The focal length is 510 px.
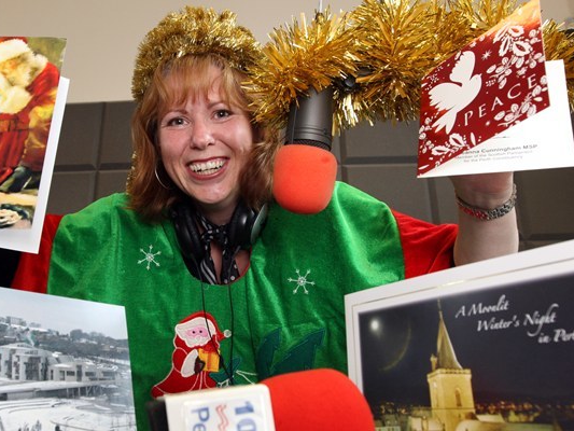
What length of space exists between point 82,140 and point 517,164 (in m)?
1.98

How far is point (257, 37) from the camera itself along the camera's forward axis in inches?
89.8

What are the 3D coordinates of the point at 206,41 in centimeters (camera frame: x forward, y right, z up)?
(88, -14, 30)

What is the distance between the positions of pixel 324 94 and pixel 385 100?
8 centimetres

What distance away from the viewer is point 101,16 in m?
2.35

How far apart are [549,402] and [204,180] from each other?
0.60 metres

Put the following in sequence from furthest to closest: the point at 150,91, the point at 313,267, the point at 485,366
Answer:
the point at 150,91 → the point at 313,267 → the point at 485,366

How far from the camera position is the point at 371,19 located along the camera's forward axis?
1.74 ft

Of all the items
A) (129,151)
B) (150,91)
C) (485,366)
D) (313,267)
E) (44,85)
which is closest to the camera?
(485,366)

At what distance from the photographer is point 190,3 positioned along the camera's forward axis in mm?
2297

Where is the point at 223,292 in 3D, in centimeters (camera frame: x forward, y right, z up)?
(76, -10, -12)

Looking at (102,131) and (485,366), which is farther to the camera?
(102,131)

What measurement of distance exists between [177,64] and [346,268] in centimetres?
46

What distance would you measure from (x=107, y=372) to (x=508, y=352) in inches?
14.0

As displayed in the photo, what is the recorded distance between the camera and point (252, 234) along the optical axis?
81 centimetres

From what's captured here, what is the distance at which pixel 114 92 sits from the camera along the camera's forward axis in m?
2.25

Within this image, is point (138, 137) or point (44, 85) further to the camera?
point (138, 137)

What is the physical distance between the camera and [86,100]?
2.24 metres

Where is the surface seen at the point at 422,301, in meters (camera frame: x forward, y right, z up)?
(0.47, 0.12, -0.08)

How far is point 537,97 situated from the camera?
0.44m

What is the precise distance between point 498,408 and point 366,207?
462 millimetres

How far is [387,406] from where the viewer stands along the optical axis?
18.4 inches

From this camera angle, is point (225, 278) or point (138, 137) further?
point (138, 137)
